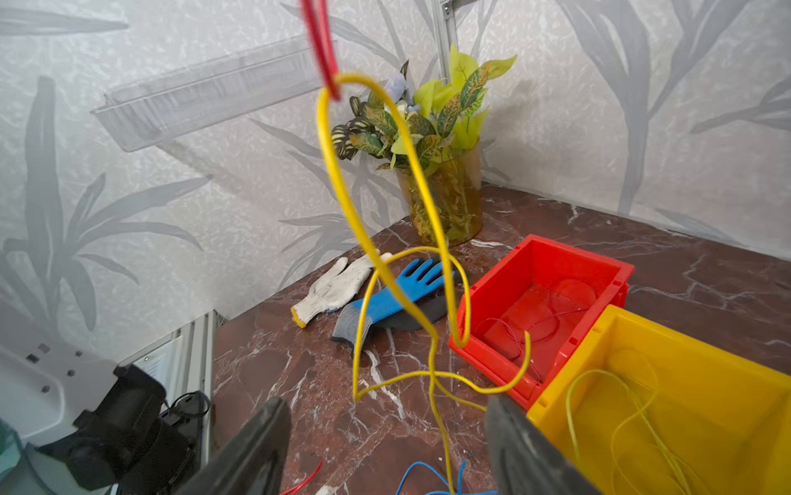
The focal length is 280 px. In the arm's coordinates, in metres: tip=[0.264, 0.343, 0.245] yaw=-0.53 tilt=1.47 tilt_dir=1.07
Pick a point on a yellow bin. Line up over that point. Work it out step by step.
Yellow bin: pixel (704, 409)
Where the gripper would land: below the image
Error right in the image ≈ 0.224 m
Error up in the image ≈ 0.084 m
Image right, in the arm's axes = (cos(yaw), sin(yaw)) = (cos(-0.53), sin(-0.53)) = (0.863, -0.506)
Image up, in the arm's axes = (-sin(yaw), cos(yaw)) = (0.506, 0.863)
Move = error right × image right + error up × image up = 0.224 × (0.863, -0.506) + 0.084 × (0.506, 0.863) = (0.236, -0.041) m
Goal = tip + move = (0.264, 0.343) + (0.236, -0.041) = (0.500, 0.302) m
Length of the move = √(0.236² + (-0.041)²) = 0.240 m
Lined up before the move (within 0.02 m)? 0.240 ≥ 0.02, so no
